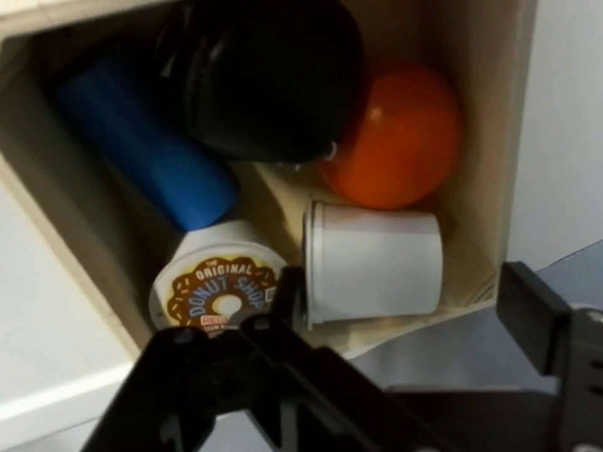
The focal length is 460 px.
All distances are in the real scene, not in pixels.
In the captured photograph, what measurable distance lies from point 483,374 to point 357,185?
334 millimetres

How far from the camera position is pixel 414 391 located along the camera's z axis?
95 mm

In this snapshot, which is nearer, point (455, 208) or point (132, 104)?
point (132, 104)

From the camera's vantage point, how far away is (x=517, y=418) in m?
0.086

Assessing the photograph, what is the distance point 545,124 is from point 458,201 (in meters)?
0.199

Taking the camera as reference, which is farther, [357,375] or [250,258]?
[250,258]

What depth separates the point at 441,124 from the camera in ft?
0.498

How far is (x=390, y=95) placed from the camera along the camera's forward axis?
0.146 m

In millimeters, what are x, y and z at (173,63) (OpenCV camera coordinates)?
(-34, -43, 125)

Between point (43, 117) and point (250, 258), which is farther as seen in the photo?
point (250, 258)

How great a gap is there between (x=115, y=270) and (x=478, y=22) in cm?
13.3

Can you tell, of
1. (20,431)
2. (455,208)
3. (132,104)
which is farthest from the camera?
(20,431)

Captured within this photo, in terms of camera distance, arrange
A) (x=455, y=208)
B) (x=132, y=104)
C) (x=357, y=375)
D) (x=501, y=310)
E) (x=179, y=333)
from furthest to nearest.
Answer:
(x=455, y=208)
(x=501, y=310)
(x=132, y=104)
(x=179, y=333)
(x=357, y=375)

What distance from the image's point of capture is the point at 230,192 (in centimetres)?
15.9

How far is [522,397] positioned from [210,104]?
0.328ft

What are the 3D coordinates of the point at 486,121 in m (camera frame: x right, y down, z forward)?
(0.061, -0.034, 0.150)

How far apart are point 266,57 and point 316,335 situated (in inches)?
3.99

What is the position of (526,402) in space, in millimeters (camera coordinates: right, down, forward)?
(45, 35, 91)

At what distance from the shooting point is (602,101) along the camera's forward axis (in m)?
0.333

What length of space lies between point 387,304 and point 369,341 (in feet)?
0.067

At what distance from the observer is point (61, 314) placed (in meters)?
0.194

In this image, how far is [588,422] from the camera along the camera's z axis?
74 mm

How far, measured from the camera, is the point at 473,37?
14.2cm
